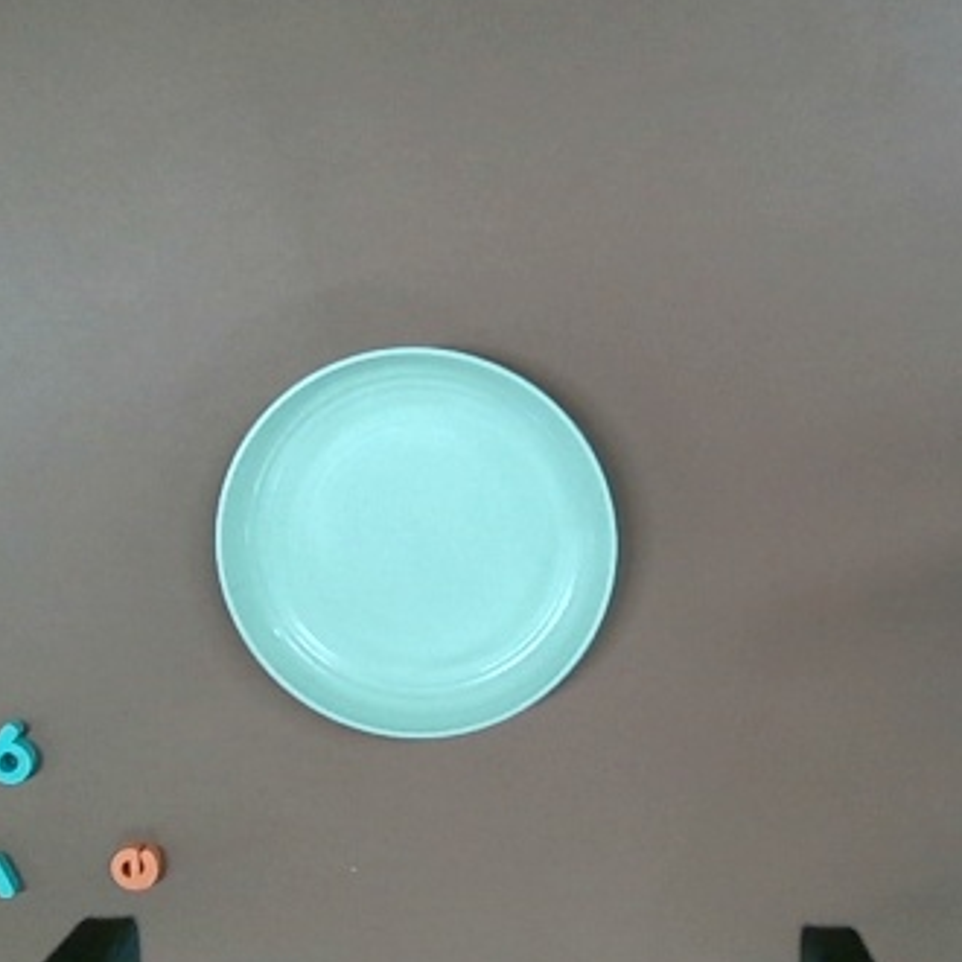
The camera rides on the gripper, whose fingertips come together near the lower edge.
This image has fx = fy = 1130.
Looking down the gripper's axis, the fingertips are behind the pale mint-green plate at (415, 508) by 418 mm.
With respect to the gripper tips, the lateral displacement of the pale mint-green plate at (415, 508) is 56 mm to the left.
